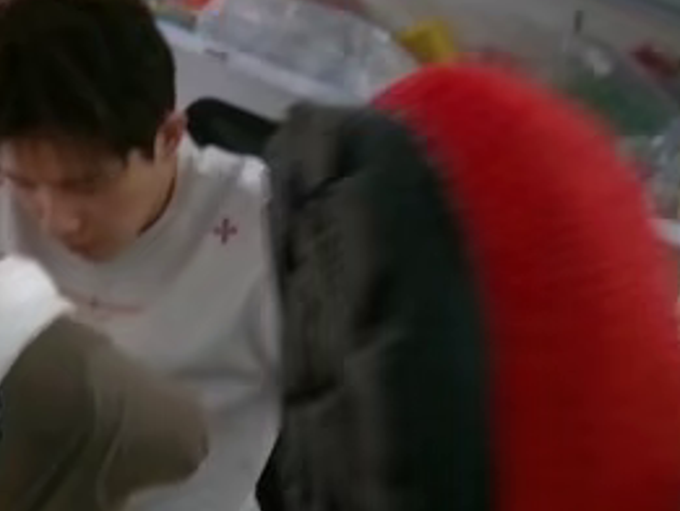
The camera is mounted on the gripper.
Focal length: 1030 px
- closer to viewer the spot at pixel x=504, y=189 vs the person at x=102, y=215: The spot at pixel x=504, y=189
